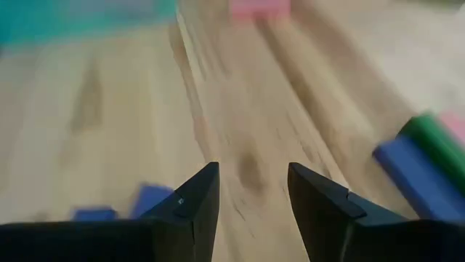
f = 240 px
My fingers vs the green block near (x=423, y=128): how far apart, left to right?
120 millimetres right.
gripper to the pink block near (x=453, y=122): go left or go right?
Right.
